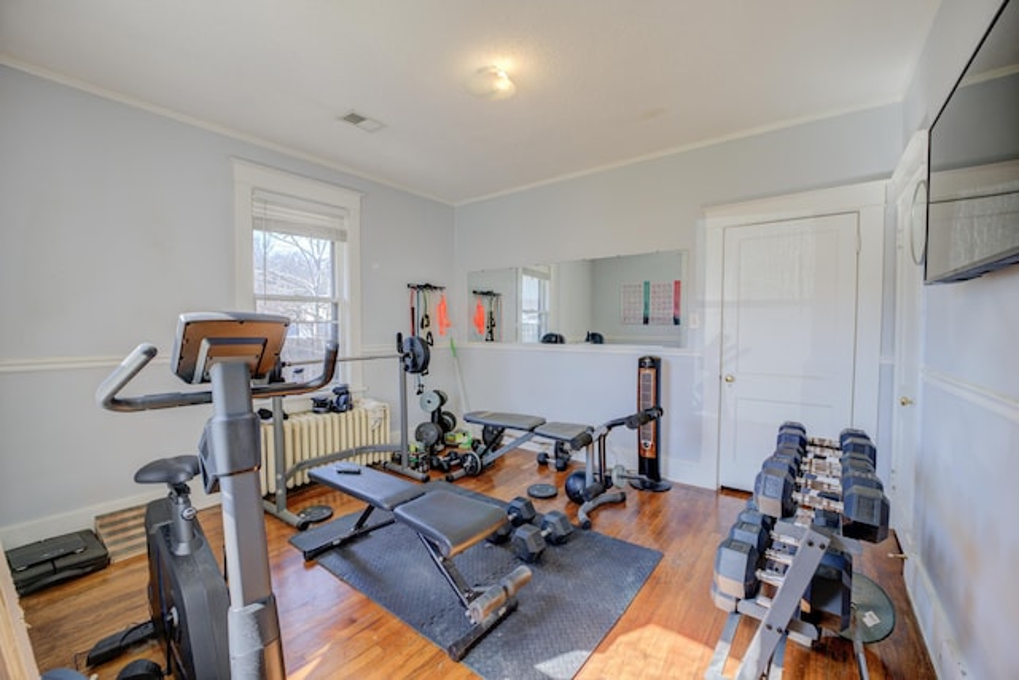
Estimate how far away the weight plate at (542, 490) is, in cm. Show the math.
Endpoints: (527, 491), (558, 491)
True span ≈ 24.4 cm
Span in pixels = 558 − 527 = 31 px
Focal length ≈ 440 px
Distance from the camera = focal length × true span / span in pixels = 440 × 24.4 / 31 = 346.3 cm
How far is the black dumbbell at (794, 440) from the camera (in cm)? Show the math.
Endpoints: (801, 423), (801, 454)
True span ≈ 13.9 cm
Span in pixels = 454 − 423 = 31 px
Distance from the camera = focal length × true span / span in pixels = 440 × 13.9 / 31 = 197.3 cm
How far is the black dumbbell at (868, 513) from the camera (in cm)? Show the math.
Endpoints: (866, 486), (867, 541)
True span ≈ 17.2 cm
Span in pixels = √((867 − 866)² + (541 − 486)²) = 55 px
Distance from the camera = focal length × true span / span in pixels = 440 × 17.2 / 55 = 137.6 cm
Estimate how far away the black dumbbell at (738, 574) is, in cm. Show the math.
Endpoints: (736, 540), (731, 611)
True span ≈ 23.6 cm
Span in pixels = √((736 − 731)² + (611 − 540)²) = 71 px
Distance from the camera = focal length × true span / span in pixels = 440 × 23.6 / 71 = 146.3 cm
